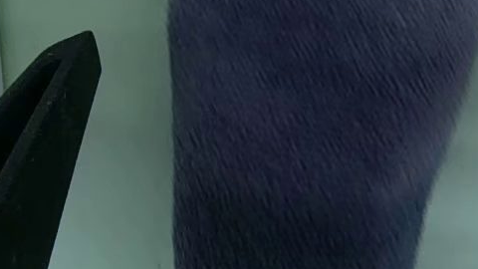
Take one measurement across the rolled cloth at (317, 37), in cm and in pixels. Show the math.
Real size ≈ 5.5 cm
Opposite edges: (168, 25), (477, 51)
Size in the image = √((477 − 168)² + (51 − 25)²) = 310 px
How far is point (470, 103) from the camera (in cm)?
15.0
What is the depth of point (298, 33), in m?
0.105
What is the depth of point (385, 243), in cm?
11.6
